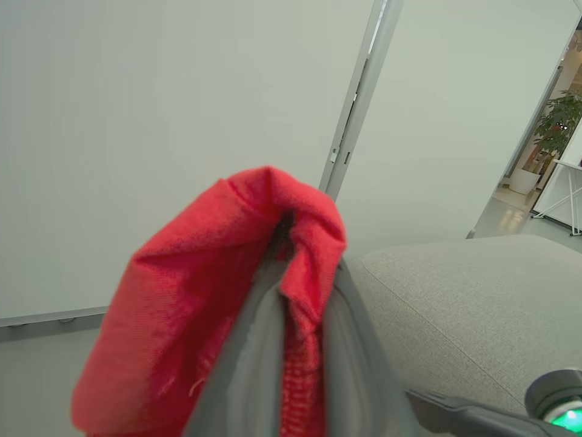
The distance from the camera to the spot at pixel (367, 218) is 1010 millimetres.
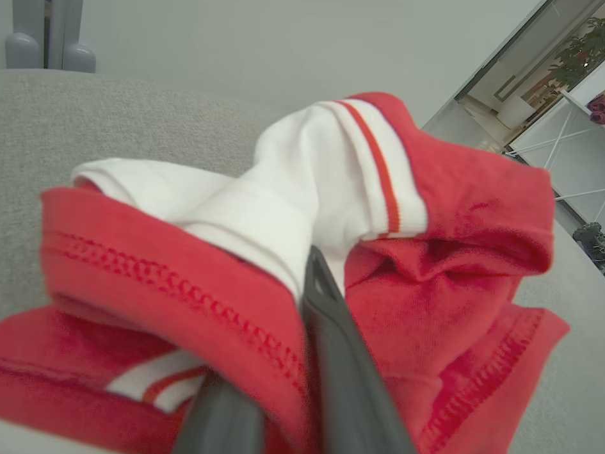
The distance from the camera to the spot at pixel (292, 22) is 586 millimetres.
